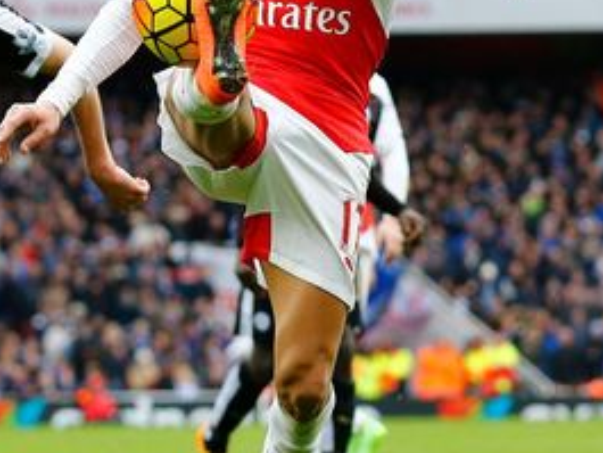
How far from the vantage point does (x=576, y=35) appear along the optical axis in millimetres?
40882

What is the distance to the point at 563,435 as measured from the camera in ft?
72.9

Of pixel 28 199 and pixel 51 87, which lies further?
pixel 28 199

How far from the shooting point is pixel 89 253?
33914 mm

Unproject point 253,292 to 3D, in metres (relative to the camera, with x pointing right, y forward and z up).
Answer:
(-0.24, 12.33, -0.33)

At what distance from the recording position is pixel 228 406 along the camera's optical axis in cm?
1250

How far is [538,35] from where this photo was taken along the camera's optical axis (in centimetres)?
4111

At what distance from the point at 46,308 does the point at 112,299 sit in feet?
2.98

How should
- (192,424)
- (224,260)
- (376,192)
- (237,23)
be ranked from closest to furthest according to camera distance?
(237,23) → (376,192) → (192,424) → (224,260)

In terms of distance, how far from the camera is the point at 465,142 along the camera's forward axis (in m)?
37.6

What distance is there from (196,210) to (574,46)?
8927mm

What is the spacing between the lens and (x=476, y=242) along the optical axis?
3475cm

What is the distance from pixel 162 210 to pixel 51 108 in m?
28.3

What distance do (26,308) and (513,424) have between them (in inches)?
344

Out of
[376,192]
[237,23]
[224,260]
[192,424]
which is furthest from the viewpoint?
[224,260]

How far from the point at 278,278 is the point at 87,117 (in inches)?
66.4

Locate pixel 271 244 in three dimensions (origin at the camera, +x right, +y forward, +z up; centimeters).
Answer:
(-9, 750, -6)

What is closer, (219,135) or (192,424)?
(219,135)

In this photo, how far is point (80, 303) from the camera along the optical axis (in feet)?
107

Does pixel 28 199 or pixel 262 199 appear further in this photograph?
pixel 28 199

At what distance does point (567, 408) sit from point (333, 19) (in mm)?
21941

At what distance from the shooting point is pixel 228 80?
676 cm

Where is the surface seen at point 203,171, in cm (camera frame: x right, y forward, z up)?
(-30, 743, 17)
